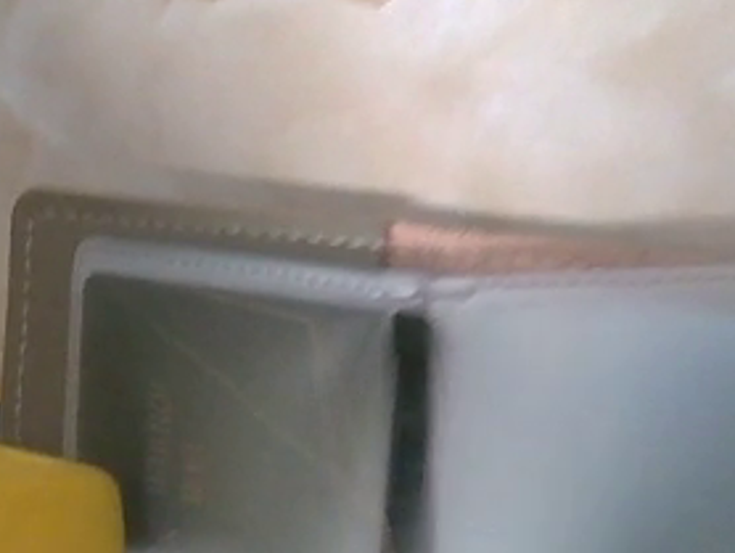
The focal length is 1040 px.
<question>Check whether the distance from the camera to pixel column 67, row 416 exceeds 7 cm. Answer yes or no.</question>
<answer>yes</answer>
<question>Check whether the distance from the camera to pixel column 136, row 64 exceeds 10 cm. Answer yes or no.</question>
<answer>yes</answer>
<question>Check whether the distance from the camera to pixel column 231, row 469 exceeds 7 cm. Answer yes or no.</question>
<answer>yes</answer>
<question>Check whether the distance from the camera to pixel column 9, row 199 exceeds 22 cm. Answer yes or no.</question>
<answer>no</answer>
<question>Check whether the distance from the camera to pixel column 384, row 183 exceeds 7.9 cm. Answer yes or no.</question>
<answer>yes</answer>
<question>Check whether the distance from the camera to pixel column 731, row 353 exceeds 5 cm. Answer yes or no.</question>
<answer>yes</answer>
